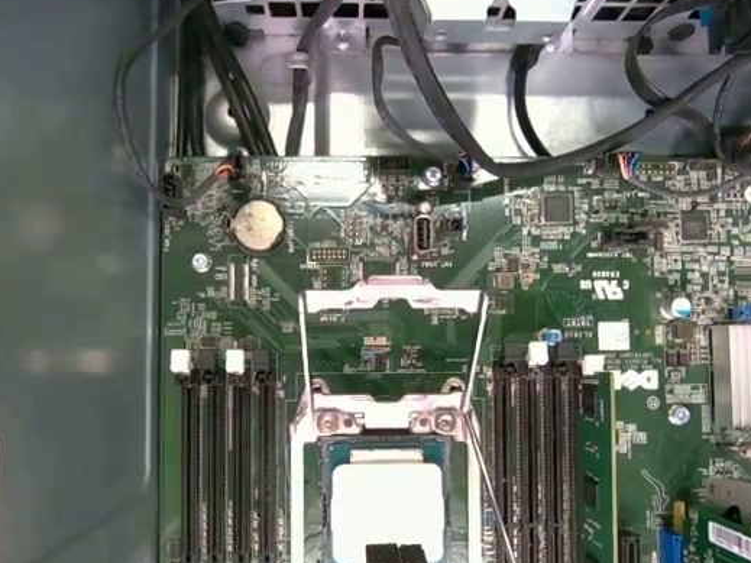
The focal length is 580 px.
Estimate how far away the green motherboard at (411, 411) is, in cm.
23.5
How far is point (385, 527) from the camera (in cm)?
22.0
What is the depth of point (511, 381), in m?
0.230
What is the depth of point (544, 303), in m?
0.235
